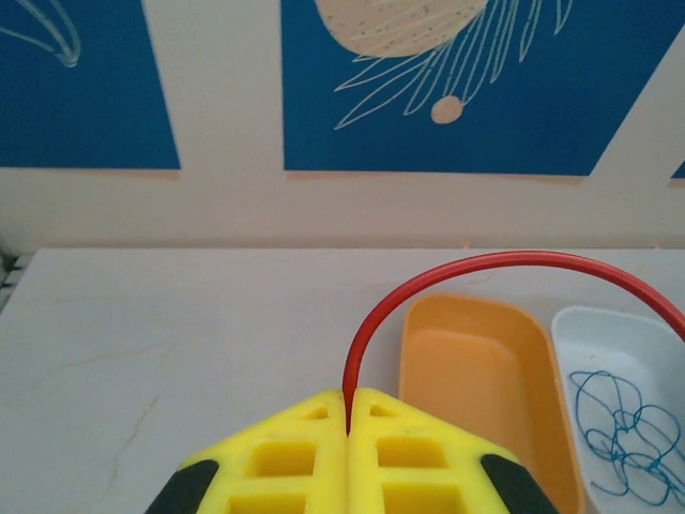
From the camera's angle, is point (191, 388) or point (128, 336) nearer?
point (191, 388)

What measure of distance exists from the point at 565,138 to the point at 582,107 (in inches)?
1.66

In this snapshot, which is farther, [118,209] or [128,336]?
[118,209]

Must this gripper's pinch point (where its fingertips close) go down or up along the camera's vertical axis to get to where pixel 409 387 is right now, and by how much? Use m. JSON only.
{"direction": "down", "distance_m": 0.113}

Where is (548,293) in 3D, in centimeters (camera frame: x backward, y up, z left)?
(-59.2, -5.3, -29.0)

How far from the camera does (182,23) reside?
0.393 metres

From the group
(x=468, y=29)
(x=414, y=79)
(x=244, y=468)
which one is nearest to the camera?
(x=244, y=468)

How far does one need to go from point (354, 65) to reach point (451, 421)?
0.391 meters

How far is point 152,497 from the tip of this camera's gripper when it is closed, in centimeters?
38.9

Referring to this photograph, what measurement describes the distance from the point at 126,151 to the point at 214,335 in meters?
0.238

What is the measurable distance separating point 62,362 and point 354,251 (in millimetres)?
385

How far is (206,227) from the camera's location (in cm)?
58.1

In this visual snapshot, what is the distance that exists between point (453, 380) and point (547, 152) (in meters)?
0.314

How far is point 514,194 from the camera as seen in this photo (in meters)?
0.586

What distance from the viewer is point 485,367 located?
1.640 feet

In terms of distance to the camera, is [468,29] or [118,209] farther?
[118,209]

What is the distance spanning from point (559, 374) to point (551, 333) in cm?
5.1

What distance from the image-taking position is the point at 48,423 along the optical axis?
42.0 centimetres

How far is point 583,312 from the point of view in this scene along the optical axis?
496 mm

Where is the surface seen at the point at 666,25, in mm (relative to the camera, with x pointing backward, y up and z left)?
(-434, 240, -335)

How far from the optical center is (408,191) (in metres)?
0.567

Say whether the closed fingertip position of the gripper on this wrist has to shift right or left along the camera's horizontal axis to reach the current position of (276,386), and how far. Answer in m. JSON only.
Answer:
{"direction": "left", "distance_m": 0.076}

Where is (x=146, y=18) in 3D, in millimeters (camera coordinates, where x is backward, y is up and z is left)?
(-388, 221, 183)

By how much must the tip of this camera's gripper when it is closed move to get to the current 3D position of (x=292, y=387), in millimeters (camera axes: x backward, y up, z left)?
(-375, -111, 58)

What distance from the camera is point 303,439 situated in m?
0.071

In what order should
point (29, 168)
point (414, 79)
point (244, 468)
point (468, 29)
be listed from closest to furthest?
point (244, 468), point (468, 29), point (414, 79), point (29, 168)

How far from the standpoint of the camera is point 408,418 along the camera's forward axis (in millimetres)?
77
